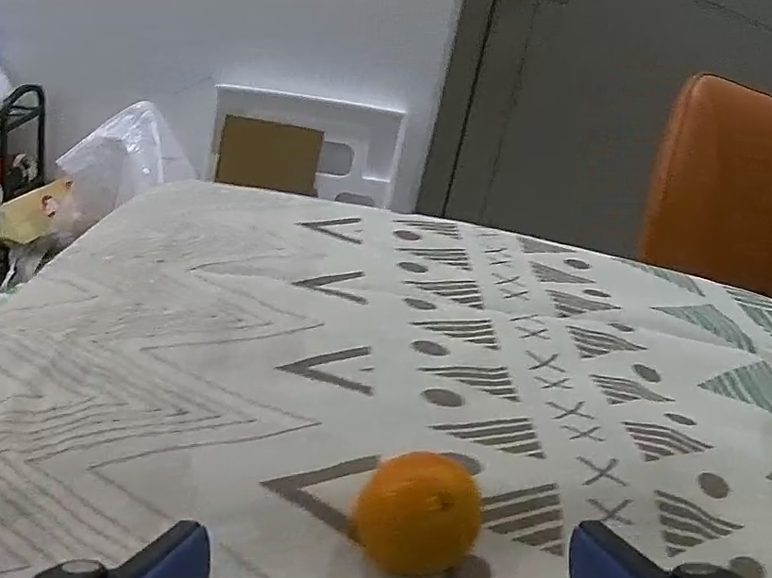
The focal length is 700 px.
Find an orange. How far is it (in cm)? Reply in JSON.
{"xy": [417, 517], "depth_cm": 22.2}
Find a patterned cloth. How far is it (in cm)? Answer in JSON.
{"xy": [223, 355], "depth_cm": 32.1}
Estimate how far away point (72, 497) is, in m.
0.23
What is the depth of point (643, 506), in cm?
28.1
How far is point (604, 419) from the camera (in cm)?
32.8
